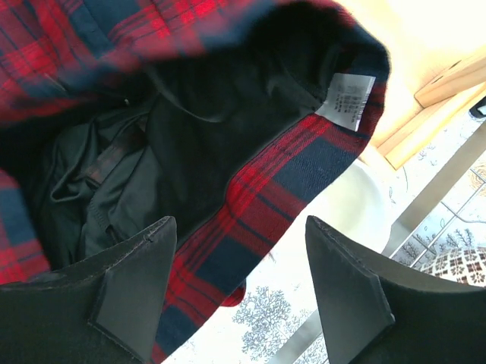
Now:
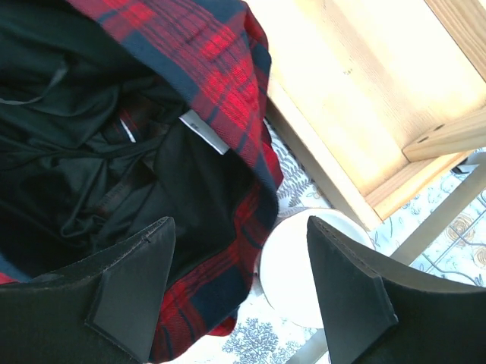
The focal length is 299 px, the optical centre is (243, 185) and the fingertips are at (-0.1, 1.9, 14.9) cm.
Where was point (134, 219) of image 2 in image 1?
[127, 184]
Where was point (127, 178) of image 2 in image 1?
[118, 142]
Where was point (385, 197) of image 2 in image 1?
[397, 144]
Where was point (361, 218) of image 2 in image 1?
[375, 171]
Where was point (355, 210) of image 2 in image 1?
[368, 163]
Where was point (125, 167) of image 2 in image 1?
[116, 131]
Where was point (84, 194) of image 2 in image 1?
[77, 161]
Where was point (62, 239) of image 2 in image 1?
[52, 203]
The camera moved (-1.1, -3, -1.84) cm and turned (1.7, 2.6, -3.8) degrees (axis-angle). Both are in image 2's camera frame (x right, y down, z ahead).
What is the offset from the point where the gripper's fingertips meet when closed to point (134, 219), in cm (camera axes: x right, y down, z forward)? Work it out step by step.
In image 1: (127, 184)
Lens distortion: small
Without the rotation = (127, 184) rotated by (-1.7, -2.6, 3.8) degrees = (111, 185)
Disparity in y = 185 − 219 = -34 px
Pixels from centre = 185 − 185 = 0 px
Depth = (focal length × move down − pixels from centre × move ahead) ÷ disparity = (299 × (-3) − 0 × (-1.84)) ÷ (-34) = (-897 − 0) ÷ (-34) = -897 ÷ (-34) = 26.4 cm
Right of the camera = (x − centre x) × depth ÷ focal length = (134 − 243) × 26.4 ÷ 299 = -9.6 cm
Down from the camera = (y − centre y) × depth ÷ focal length = (219 − 185) × 26.4 ÷ 299 = 3.0 cm
From the fingertips = (right, down, depth) − fingertips = (-9.6, 3.0, 26.4) − (-0.1, 1.9, 14.9) = (-9.5, 1.1, 11.5) cm
Would closing now pinch that exact spot? no
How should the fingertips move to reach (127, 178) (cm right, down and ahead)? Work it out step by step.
In image 1: (118, 142)
Lens distortion: small
Without the rotation = (118, 142) rotated by (-1.7, -2.6, 3.8) degrees = (105, 141)
Disparity in y = 141 − 178 = -37 px
Pixels from centre = 141 − 185 = -44 px
Depth = (focal length × move down − pixels from centre × move ahead) ÷ disparity = (299 × (-3) − (-44) × (-1.84)) ÷ (-37) = (-897 − 80.96) ÷ (-37) = -977.96 ÷ (-37) = 26.4 cm
Right of the camera = (x − centre x) × depth ÷ focal length = (127 − 243) × 26.4 ÷ 299 = -10.2 cm
Down from the camera = (y − centre y) × depth ÷ focal length = (178 − 185) × 26.4 ÷ 299 = -0.6 cm
From the fingertips = (right, down, depth) − fingertips = (-10.2, -0.6, 26.4) − (-0.1, 1.9, 14.9) = (-10.1, -2.5, 11.5) cm
Would closing now pinch that exact spot? no
